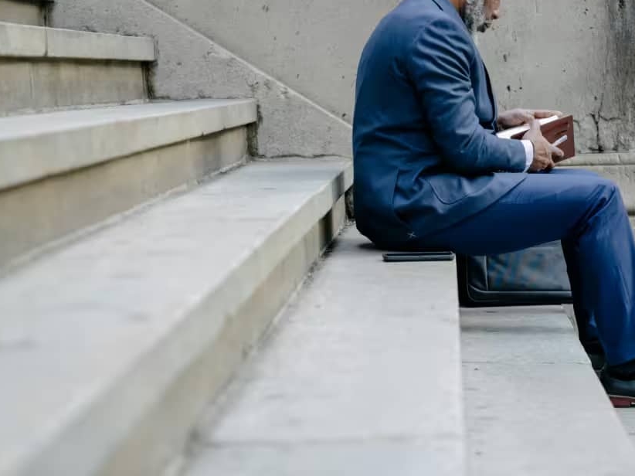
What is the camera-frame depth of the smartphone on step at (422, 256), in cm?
410.2
